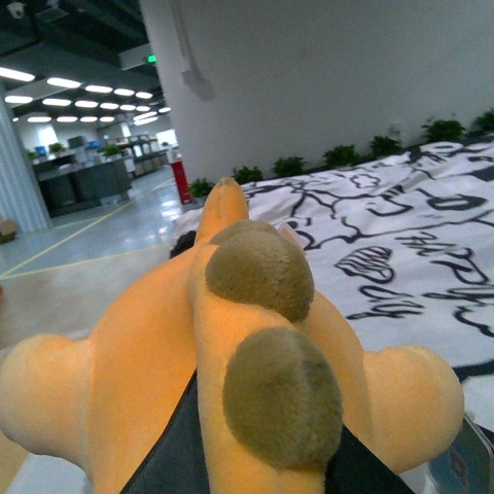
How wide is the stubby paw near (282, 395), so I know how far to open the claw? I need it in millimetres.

About 17 millimetres across.

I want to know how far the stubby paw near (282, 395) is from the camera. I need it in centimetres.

It's 5.8 centimetres away.

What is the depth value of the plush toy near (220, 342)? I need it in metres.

It's 0.072 metres away.

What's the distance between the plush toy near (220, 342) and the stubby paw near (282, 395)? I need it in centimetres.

Close to 1.7 centimetres.

